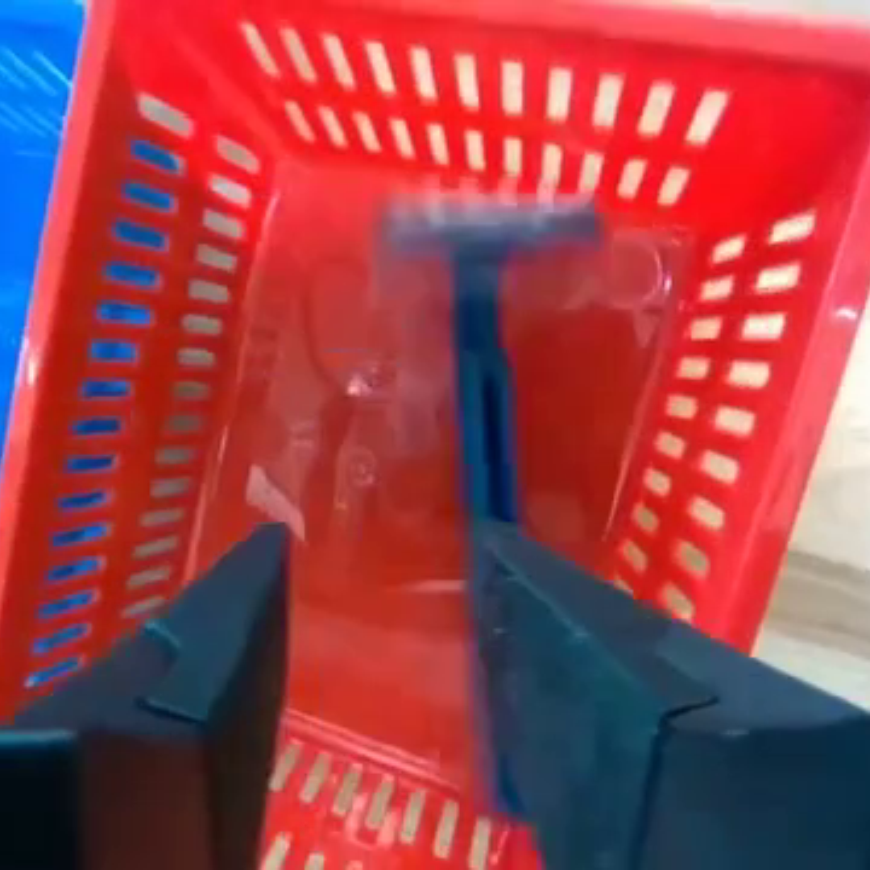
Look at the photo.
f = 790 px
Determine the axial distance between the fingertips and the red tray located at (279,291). roughly 7.6 cm
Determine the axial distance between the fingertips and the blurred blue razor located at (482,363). roughly 5.3 cm
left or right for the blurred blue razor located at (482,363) right
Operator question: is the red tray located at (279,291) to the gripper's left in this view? yep
